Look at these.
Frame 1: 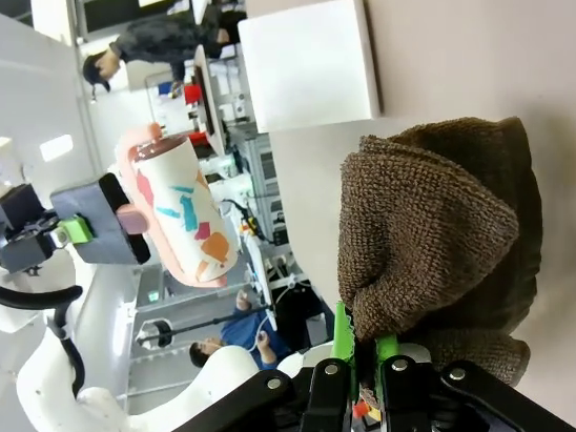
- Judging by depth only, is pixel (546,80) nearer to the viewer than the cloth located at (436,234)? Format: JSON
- {"value": false}
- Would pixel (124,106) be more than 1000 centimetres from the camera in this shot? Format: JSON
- {"value": false}
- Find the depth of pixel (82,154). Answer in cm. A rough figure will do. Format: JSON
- {"value_cm": 459}
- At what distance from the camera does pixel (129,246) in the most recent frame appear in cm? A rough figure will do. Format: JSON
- {"value_cm": 29}
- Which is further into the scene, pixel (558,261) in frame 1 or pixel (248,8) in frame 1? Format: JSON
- {"value": "pixel (248,8) in frame 1"}
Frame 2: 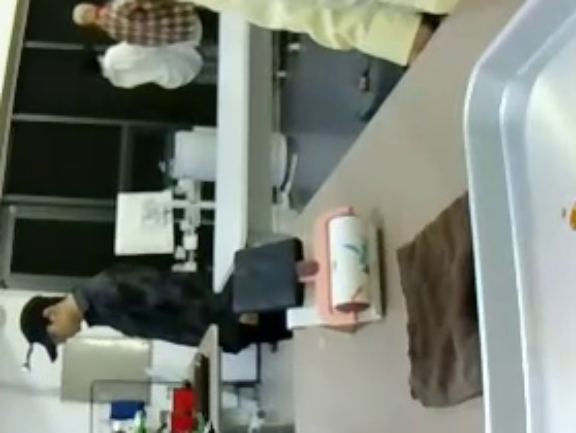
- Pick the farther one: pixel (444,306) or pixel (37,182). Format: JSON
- {"value": "pixel (37,182)"}
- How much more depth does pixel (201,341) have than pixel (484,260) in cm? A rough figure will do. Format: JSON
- {"value_cm": 203}
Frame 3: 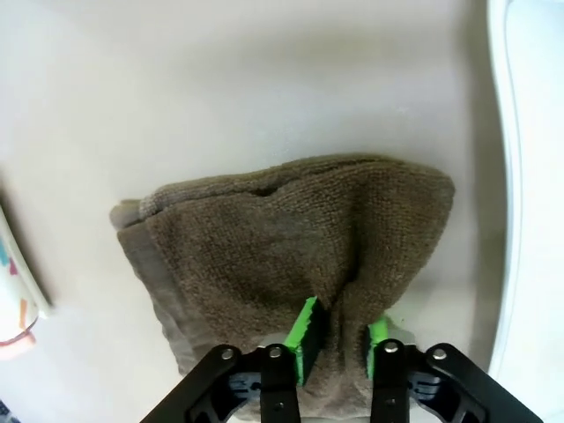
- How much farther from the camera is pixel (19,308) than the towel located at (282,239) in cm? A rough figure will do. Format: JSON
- {"value_cm": 2}
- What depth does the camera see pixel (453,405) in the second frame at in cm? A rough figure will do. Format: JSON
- {"value_cm": 62}
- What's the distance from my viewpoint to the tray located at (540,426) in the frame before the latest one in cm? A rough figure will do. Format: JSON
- {"value_cm": 48}
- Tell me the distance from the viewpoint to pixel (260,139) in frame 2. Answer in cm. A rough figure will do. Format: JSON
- {"value_cm": 214}
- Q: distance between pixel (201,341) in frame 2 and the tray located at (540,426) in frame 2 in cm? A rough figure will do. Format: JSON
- {"value_cm": 216}
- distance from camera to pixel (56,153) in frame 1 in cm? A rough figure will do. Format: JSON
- {"value_cm": 366}
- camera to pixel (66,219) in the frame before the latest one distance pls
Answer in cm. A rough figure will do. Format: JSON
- {"value_cm": 656}
